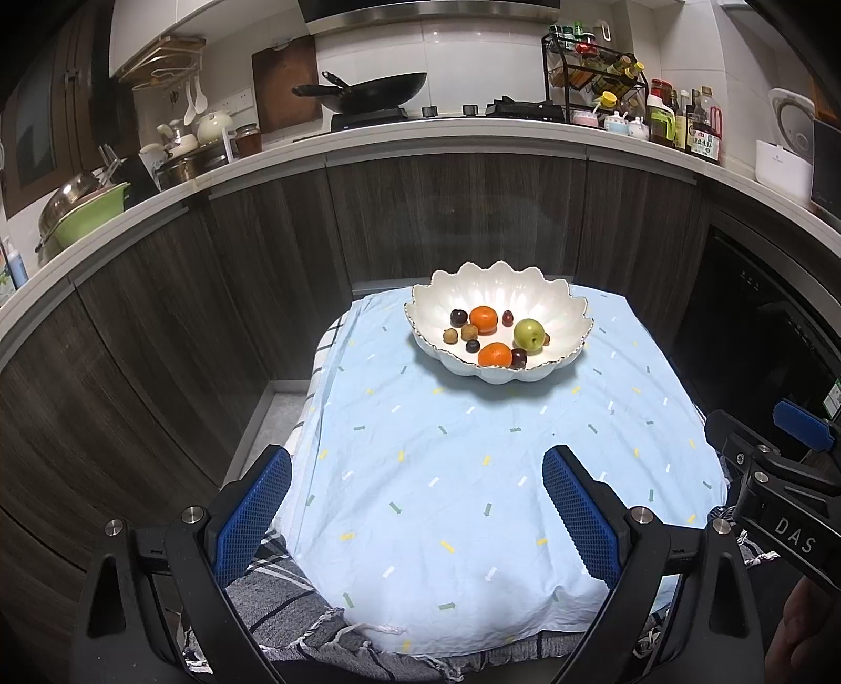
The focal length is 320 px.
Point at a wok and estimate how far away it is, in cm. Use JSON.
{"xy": [376, 92], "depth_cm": 63.9}
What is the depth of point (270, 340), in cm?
95.0
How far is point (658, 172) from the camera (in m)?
0.52
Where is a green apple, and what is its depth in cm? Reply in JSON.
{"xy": [529, 334], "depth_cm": 44.5}
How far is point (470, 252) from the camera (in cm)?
73.6
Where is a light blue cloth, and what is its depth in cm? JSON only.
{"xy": [473, 474], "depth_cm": 33.2}
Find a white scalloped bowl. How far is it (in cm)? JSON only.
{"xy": [557, 305], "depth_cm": 50.3}
